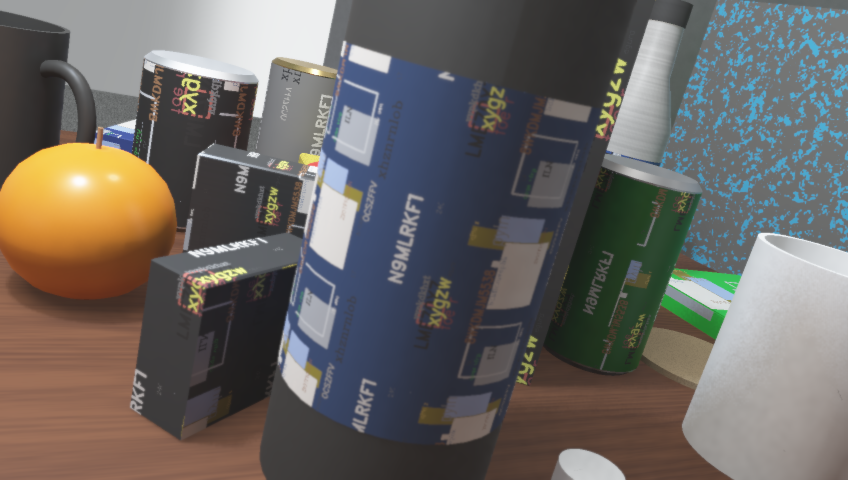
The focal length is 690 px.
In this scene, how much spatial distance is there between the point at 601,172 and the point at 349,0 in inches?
219.64

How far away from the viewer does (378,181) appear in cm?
20.3

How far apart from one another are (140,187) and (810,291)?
30.9 cm

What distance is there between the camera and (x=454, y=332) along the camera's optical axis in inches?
8.35

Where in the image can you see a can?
(295,109)

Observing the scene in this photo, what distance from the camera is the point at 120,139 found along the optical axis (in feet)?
1.82

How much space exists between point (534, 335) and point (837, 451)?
0.483 ft

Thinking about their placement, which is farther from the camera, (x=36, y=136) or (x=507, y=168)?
(x=36, y=136)

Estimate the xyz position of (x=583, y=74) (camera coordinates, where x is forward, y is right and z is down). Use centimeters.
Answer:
(19.9, 4.6, -4.8)

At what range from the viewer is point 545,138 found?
0.20m

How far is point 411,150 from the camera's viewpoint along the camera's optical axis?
0.647 ft

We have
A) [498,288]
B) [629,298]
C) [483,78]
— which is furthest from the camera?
[629,298]

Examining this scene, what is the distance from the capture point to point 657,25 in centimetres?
50.9

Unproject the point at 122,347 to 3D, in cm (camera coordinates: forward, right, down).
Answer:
(31.0, -13.5, 4.8)

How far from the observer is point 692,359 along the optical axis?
46.3 centimetres

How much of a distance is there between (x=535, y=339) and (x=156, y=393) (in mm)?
192

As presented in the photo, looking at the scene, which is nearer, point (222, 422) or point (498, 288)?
point (498, 288)

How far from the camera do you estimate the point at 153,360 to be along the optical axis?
25.8 cm
